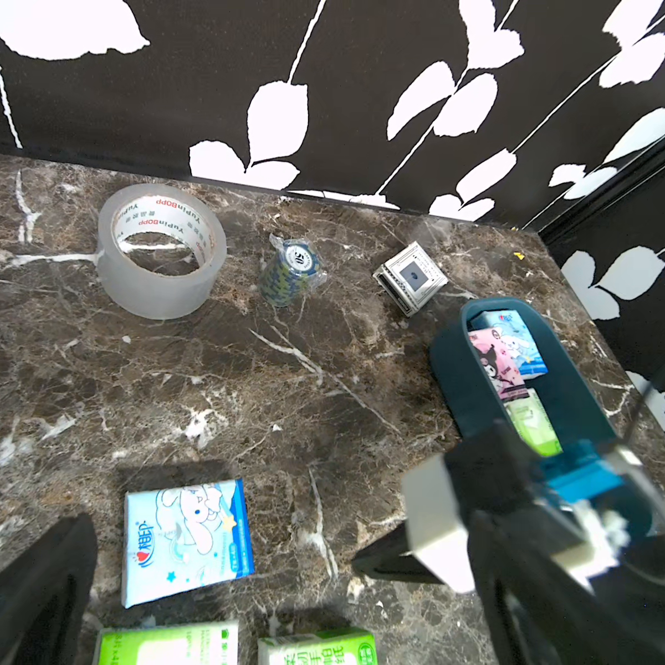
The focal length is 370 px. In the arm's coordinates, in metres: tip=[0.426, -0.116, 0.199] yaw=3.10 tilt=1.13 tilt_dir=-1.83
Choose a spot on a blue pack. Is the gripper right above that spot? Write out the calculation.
Blue pack: pixel (189, 527)
Spot straight below the gripper: (177, 570)
Gap right in the picture ≈ 0.004 m
Gap up in the picture ≈ 0.021 m
Picture right, in the arm's axes = (cos(yaw), sin(yaw)) = (cos(3.10), sin(3.10)) = (-0.999, 0.042)
Picture up, in the arm's axes = (-sin(yaw), cos(yaw)) = (-0.042, -0.999)
Move = gap right × picture right + gap up × picture up = 0.004 × (-0.999, 0.042) + 0.021 × (-0.042, -0.999) = (-0.005, -0.021) m
Goal = tip + move = (0.426, -0.116) + (-0.005, -0.021) = (0.421, -0.137) m
Distance to move = √((-0.005)² + (-0.021)²) = 0.022 m
Lined up (within 0.02 m)? 0.022 ≥ 0.02, so no
